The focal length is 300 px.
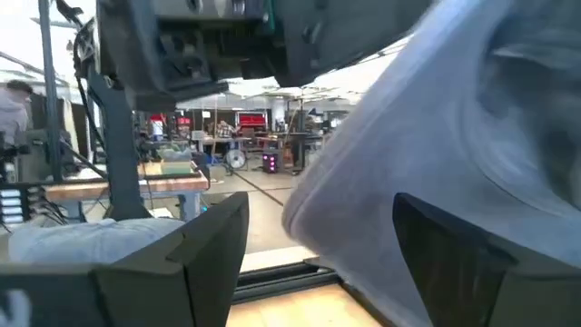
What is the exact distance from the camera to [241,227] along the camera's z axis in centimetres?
10.2

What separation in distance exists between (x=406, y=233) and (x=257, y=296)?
0.486 m

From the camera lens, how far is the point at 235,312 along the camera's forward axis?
0.481 meters

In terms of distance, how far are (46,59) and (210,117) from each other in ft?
10.991

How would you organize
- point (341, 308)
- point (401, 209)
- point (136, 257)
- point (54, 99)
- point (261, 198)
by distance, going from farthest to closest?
point (261, 198)
point (54, 99)
point (341, 308)
point (401, 209)
point (136, 257)

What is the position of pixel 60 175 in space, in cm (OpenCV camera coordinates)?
(-126.0, 7.6, 161.1)

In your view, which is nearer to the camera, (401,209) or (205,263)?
(205,263)

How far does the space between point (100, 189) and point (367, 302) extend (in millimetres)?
1508

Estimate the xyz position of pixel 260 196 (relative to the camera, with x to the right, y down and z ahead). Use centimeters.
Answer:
(-45.3, 52.9, 453.9)

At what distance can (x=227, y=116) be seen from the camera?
15.862ft

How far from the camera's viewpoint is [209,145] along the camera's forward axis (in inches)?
189.74

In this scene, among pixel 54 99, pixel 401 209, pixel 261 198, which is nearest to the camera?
pixel 401 209

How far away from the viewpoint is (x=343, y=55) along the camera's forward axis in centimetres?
13.9

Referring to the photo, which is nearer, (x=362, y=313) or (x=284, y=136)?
(x=362, y=313)

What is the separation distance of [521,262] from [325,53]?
0.365ft

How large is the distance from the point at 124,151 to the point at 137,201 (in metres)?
0.079

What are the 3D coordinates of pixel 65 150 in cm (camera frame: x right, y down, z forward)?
(-122.5, -6.4, 160.4)

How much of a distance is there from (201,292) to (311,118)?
4987mm

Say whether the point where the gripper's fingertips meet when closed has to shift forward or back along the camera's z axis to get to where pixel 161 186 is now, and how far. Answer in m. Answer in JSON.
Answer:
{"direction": "forward", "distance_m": 1.592}

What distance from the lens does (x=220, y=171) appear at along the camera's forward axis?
5.055 meters

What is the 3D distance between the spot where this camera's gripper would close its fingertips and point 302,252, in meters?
0.618

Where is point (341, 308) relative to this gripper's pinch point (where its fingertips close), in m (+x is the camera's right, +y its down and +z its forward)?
(0.077, 0.226, 0.384)

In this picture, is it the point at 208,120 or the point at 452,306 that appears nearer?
the point at 452,306

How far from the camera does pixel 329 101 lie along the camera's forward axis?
4986mm

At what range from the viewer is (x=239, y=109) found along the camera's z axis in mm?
4862

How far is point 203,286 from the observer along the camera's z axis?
74 millimetres

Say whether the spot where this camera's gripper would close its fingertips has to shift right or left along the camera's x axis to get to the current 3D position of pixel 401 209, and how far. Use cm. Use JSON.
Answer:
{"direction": "right", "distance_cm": 2.6}
